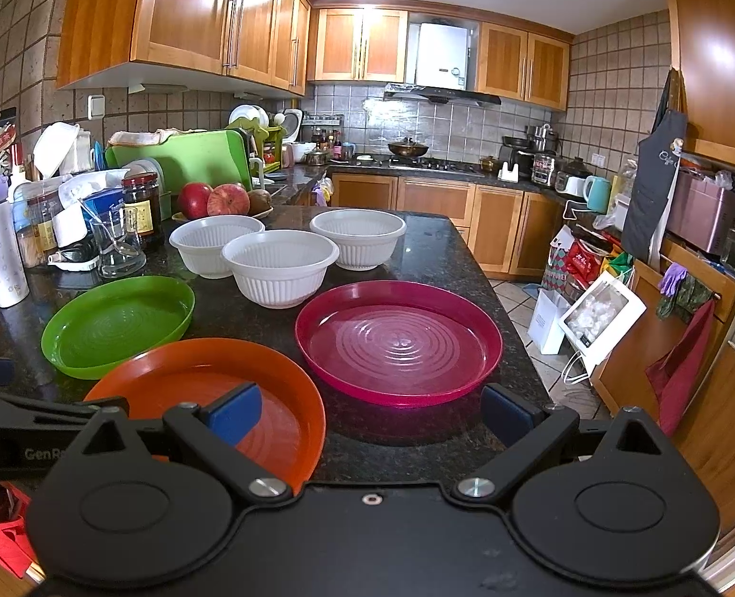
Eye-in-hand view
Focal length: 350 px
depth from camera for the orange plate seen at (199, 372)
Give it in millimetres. 266 mm
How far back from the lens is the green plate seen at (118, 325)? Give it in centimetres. 31.5 cm
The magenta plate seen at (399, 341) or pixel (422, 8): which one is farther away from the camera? pixel (422, 8)
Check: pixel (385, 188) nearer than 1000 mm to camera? no
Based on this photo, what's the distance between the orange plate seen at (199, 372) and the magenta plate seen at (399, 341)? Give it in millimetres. 180 mm
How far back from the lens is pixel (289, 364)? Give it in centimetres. 25.8 cm
